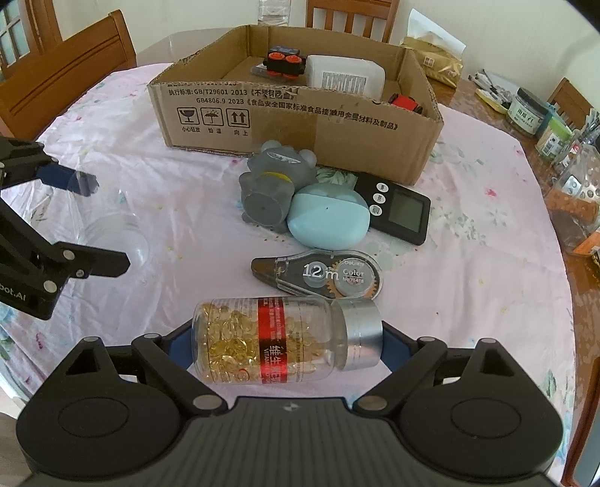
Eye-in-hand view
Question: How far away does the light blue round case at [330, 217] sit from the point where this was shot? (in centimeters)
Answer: Roughly 18.6 cm.

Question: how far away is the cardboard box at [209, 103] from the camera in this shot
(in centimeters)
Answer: Roughly 19.9 cm.

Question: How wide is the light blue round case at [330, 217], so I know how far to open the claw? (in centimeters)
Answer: Roughly 5.6 cm.

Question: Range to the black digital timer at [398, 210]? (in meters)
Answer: Roughly 0.213 m.

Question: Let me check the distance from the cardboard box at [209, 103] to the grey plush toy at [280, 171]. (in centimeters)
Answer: Roughly 8.9 cm.

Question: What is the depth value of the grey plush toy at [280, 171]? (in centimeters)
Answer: Roughly 19.3 cm.

